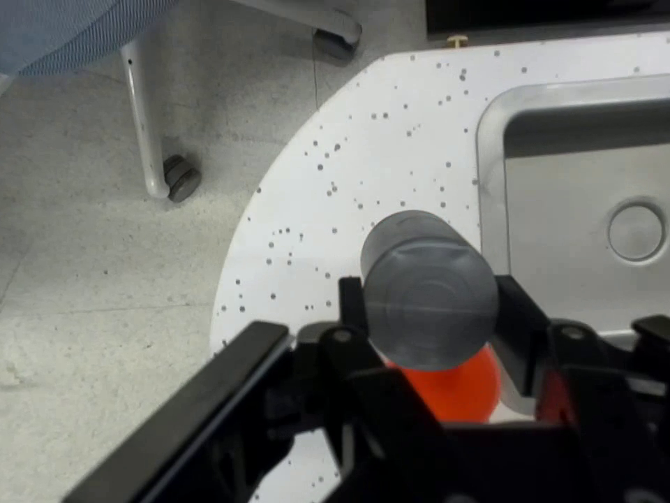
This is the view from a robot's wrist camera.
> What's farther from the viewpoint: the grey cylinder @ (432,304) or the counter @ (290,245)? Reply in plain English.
Between the grey cylinder @ (432,304) and the counter @ (290,245), the greater distance from the camera belongs to the counter.
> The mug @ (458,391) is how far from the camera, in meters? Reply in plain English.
From where the picture was taken, the mug @ (458,391) is about 0.225 meters away.
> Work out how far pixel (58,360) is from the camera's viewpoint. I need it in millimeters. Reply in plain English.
Measured from the camera, pixel (58,360) is 879 millimeters away.
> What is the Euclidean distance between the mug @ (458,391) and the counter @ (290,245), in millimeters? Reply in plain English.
The real-world distance between the mug @ (458,391) and the counter @ (290,245) is approximately 121 millimeters.
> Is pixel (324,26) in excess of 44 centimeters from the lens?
yes
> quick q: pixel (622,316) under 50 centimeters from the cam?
yes
